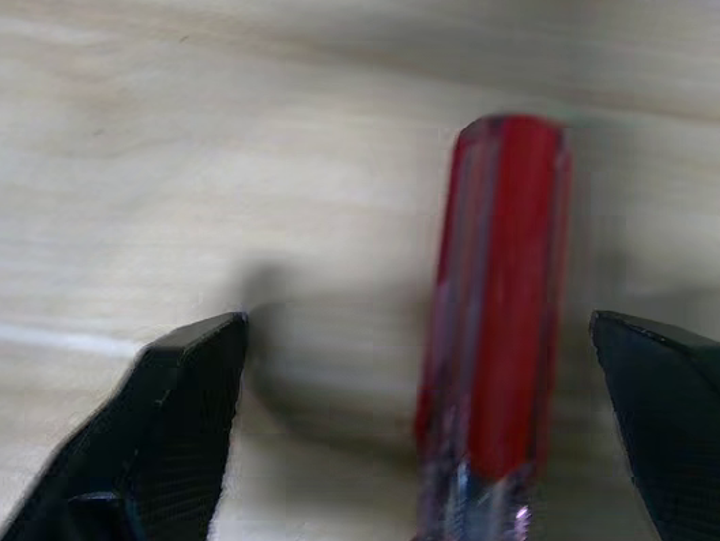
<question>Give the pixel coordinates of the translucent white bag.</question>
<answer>not in this picture</answer>
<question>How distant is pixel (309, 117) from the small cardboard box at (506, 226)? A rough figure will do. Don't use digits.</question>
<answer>small cardboard box not visible</answer>
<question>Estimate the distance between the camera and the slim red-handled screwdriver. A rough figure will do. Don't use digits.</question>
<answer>nine centimetres</answer>
